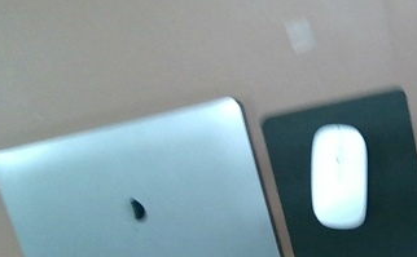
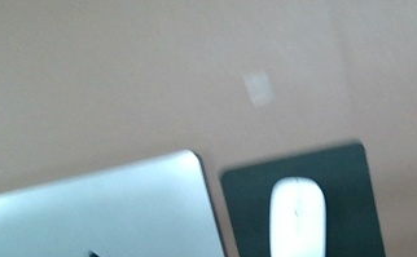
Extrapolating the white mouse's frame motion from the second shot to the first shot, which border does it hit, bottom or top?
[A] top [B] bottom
A
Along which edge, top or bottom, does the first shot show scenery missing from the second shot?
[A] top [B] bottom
B
